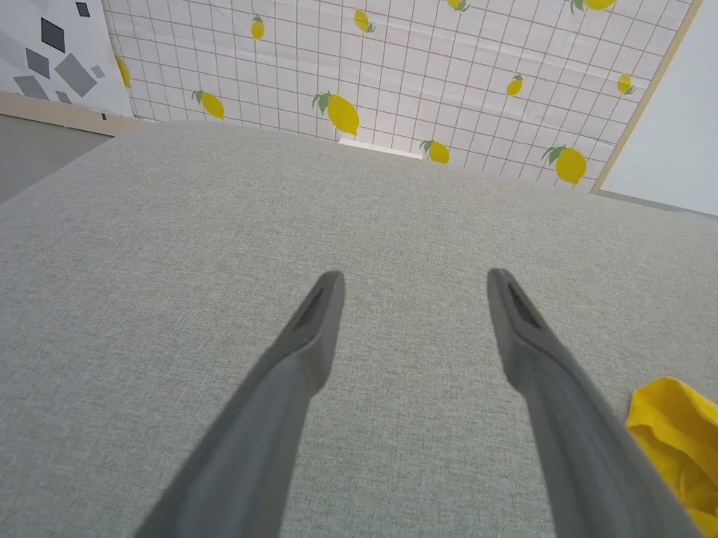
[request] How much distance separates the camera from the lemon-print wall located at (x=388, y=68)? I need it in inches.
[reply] 31.5 inches
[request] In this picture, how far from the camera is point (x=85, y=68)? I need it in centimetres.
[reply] 96.3 centimetres
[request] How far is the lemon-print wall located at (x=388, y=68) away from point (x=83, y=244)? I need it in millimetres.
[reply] 734 millimetres
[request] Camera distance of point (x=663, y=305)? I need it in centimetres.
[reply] 26.1 centimetres
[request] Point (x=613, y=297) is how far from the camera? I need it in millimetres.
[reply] 262 millimetres
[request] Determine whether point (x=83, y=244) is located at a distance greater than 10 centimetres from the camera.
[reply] yes
